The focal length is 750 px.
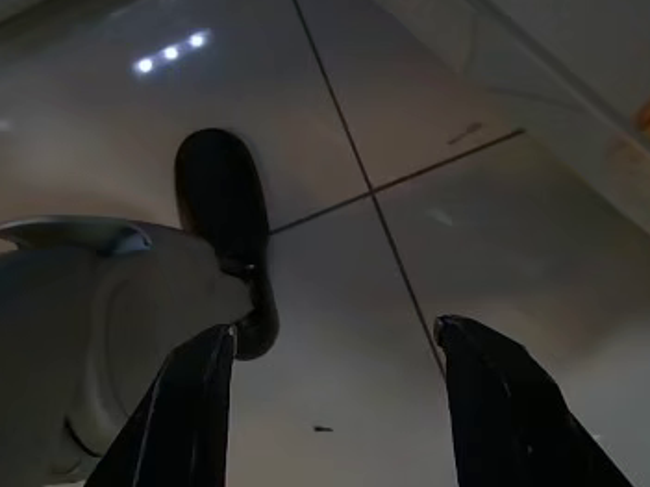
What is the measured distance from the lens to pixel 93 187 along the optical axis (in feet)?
2.030

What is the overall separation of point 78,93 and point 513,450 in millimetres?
585

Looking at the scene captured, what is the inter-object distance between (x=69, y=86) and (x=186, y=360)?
55.9 centimetres

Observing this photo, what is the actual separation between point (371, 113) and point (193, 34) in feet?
0.525

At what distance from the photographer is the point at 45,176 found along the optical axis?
0.615m

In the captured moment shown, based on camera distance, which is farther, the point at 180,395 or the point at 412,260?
the point at 412,260

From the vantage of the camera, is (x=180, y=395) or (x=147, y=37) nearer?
(x=180, y=395)

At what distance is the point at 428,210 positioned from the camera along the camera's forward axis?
2.077 feet

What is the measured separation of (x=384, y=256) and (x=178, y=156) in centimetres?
19.1

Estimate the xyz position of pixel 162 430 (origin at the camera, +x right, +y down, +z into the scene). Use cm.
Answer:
(-1.9, 2.1, 8.6)

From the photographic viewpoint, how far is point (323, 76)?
615mm

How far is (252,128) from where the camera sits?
61.9 cm

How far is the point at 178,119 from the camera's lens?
614mm

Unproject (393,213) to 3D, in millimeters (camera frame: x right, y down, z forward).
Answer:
(56, -25, 633)

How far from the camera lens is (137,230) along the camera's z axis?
12.78 inches

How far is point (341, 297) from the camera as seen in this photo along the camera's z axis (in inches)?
25.23

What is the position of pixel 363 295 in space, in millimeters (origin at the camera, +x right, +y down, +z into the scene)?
(32, 43, 642)

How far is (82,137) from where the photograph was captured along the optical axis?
2.007ft

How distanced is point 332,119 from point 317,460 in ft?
0.953
